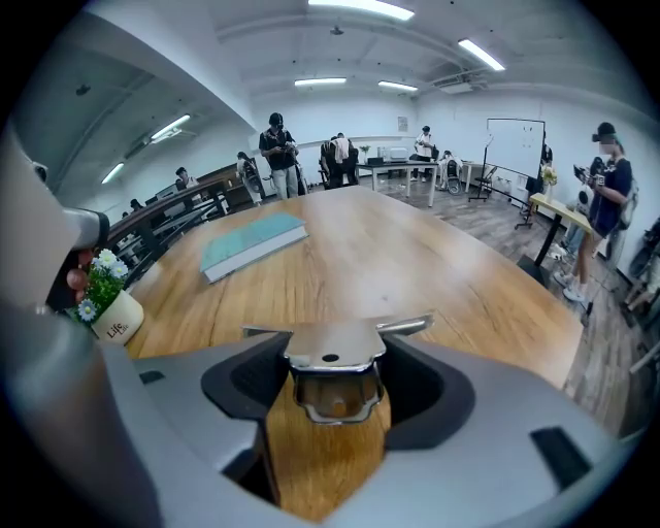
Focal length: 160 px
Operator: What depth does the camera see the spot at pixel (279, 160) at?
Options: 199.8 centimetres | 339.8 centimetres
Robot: 199.8 centimetres
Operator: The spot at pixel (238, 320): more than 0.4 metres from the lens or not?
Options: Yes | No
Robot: No
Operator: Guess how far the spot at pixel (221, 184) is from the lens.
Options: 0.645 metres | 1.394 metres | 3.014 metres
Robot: 1.394 metres
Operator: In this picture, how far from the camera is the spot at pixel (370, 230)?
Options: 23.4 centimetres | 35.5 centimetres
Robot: 35.5 centimetres
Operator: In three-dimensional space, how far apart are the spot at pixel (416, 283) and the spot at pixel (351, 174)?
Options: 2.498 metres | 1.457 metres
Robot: 2.498 metres
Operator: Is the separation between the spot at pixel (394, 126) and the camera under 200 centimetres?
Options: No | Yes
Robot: No
